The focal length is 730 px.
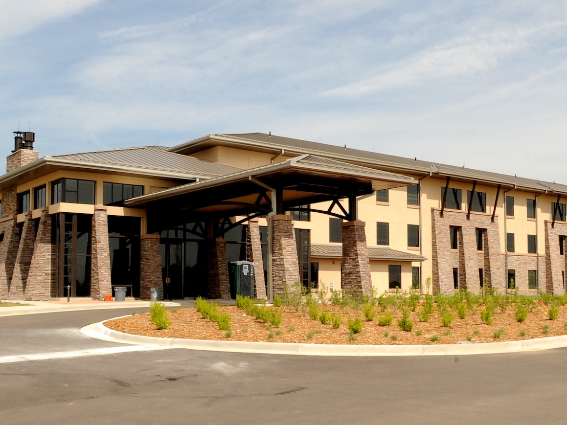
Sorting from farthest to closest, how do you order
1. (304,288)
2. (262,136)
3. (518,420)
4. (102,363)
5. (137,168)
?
(262,136), (137,168), (304,288), (102,363), (518,420)

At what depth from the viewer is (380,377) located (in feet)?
33.4

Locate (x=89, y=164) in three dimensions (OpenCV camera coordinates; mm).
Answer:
(-8276, -2059, 32185)

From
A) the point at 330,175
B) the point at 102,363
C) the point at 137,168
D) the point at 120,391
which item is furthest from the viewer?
the point at 137,168

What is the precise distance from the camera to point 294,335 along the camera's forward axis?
49.2 feet

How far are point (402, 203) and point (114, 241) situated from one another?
1747cm

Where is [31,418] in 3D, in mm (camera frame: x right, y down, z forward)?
(-2516, 2067, 7572)

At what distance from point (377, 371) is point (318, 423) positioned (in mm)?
3808

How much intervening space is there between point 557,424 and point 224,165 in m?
32.3

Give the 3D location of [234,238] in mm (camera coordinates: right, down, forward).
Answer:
(-2437, 1306, 37103)

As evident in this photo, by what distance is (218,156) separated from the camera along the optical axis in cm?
3878

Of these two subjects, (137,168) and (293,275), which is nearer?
(293,275)

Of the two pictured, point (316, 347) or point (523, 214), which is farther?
point (523, 214)

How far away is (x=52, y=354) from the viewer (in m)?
13.1

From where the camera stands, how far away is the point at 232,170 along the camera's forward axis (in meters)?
36.7

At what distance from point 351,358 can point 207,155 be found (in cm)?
2824

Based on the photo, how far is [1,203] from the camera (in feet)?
139

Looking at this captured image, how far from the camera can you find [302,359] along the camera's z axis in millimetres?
12355

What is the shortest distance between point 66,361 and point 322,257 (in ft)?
87.0

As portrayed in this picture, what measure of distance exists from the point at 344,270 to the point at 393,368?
1637 centimetres

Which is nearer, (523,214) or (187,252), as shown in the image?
(187,252)

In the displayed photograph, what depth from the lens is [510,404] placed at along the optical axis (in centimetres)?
791

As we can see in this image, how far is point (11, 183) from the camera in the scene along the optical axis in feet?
130
